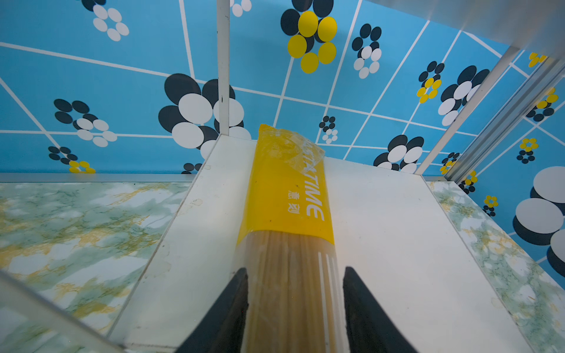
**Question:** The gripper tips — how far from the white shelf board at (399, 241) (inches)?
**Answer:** 6 in

